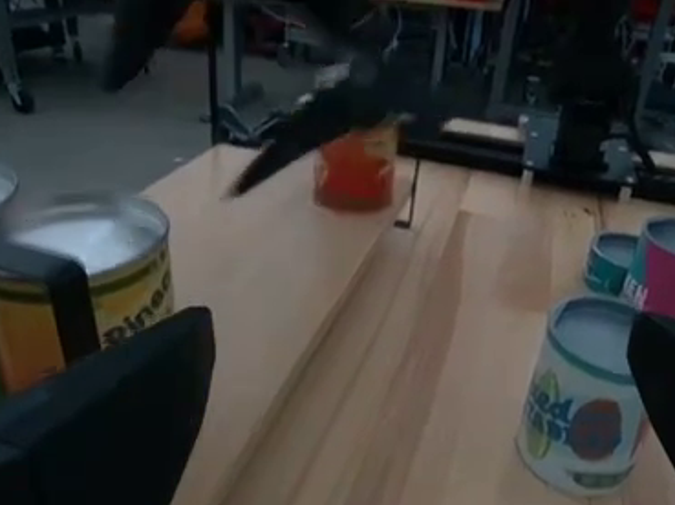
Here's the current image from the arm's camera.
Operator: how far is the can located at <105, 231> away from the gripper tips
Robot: 163 millimetres
